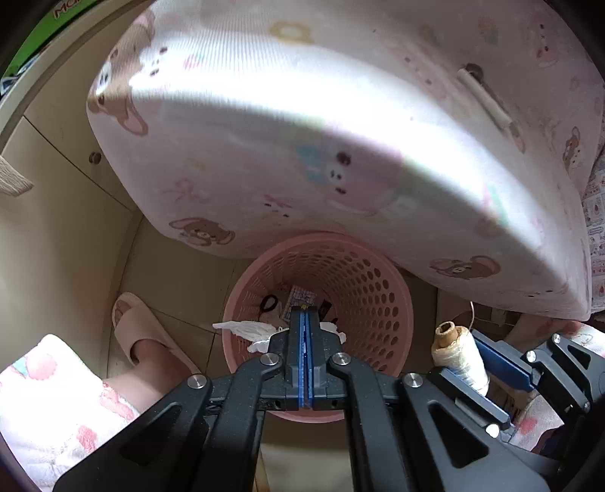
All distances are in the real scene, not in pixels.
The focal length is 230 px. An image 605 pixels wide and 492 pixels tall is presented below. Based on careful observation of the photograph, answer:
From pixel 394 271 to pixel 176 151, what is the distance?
27.9 centimetres

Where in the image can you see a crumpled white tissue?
(249,333)

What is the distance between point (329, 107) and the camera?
0.071 m

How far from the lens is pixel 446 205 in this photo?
79mm

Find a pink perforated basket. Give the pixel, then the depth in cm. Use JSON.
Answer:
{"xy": [362, 287], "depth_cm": 37.1}

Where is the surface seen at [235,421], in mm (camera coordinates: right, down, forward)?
(-18, 46, 50)

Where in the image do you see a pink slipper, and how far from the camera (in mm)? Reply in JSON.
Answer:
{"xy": [140, 329], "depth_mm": 350}

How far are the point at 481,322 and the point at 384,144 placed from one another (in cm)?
60.7

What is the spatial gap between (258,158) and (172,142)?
0.045 metres

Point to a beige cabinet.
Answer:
(56, 189)

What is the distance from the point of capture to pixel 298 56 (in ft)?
0.249

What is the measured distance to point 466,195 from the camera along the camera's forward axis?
0.245ft

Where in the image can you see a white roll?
[483,97]

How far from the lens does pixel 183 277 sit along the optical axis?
0.447 m

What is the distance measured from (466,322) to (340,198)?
552 millimetres

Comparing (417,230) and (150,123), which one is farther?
(417,230)

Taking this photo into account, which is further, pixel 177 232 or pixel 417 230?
pixel 177 232

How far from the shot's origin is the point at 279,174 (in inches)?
4.02

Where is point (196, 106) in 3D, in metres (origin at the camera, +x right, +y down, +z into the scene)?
(-0.038, -0.053, 0.066)

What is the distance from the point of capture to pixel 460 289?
229 millimetres

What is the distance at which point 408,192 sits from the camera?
0.081 meters

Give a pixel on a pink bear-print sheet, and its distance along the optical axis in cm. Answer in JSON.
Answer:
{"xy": [302, 133], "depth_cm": 7.1}

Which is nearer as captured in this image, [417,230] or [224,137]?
[224,137]
